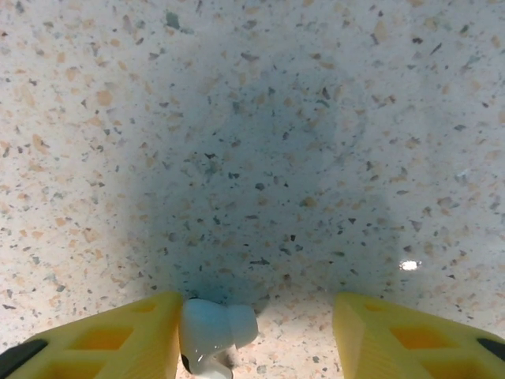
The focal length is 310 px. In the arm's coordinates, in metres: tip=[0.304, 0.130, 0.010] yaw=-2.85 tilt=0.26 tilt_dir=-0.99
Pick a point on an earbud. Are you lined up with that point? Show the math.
Earbud: at (211, 327)
Spot straight below the gripper: (258, 307)
Gap right in the image ≈ -0.012 m
Gap up in the image ≈ 0.001 m
Image right, in the arm's axes = (cos(yaw), sin(yaw)) = (cos(-2.85), sin(-2.85)) = (-0.958, -0.287)
Image up, in the arm's axes = (-sin(yaw), cos(yaw)) = (0.287, -0.958)
Move = gap right · image right + gap up · image up = -0.012 · (-0.958, -0.287) + 0.001 · (0.287, -0.958) = (0.012, 0.002) m
Target = tip + move = (0.304, 0.130) + (0.012, 0.002) = (0.316, 0.132) m
Distance to move = √(0.012² + 0.002²) = 0.012 m
Lined up (within 0.02 m)? 0.012 < 0.02, so yes
